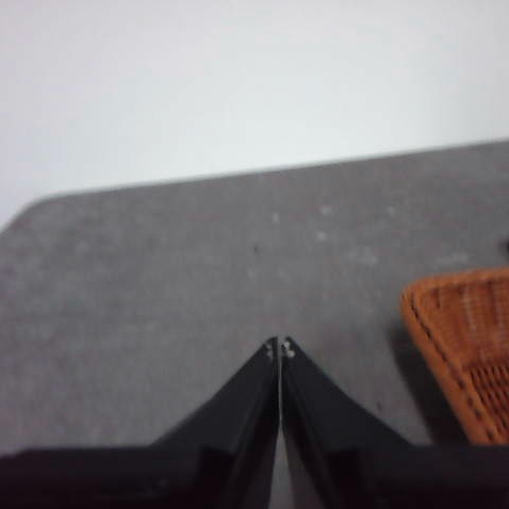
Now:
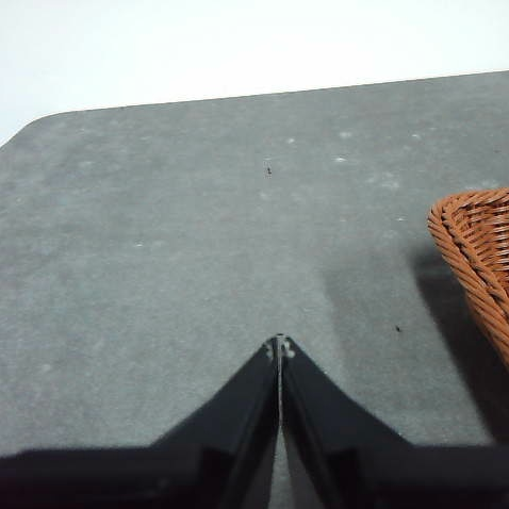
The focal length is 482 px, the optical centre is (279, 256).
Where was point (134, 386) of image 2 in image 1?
hidden
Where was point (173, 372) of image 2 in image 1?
hidden
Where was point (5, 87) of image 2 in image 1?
[5, 173]
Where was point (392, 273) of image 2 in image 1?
[372, 349]
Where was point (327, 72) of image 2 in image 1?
[308, 150]
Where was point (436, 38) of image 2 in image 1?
[406, 117]
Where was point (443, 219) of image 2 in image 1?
[412, 304]
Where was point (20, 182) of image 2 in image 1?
[19, 267]
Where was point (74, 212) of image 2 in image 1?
[70, 296]
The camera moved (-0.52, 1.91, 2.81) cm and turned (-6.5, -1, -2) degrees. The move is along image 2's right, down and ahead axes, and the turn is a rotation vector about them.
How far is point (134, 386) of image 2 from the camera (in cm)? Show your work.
Match in image 1: hidden, so can't triangulate
Estimated depth ≈ 27.7 cm
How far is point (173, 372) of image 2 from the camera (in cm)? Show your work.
Match in image 1: hidden, so can't triangulate
Estimated depth ≈ 28.3 cm
